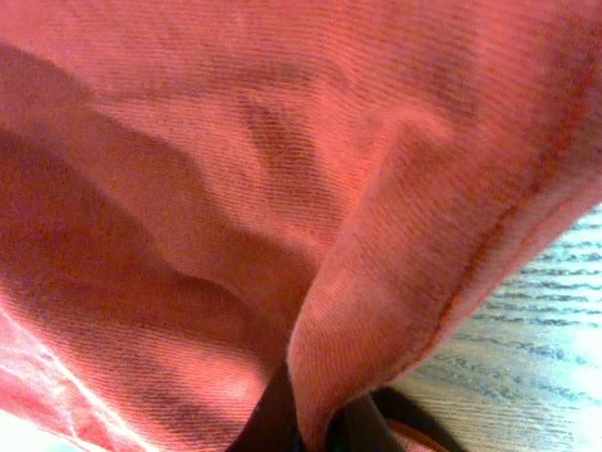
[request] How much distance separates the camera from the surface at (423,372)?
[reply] 0.096 m
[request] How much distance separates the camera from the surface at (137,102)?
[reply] 0.085 m
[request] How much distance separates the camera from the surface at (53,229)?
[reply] 0.116 m
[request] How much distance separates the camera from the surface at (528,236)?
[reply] 0.066 m
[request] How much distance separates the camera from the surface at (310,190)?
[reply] 0.079 m
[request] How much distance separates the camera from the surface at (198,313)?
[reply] 0.107 m
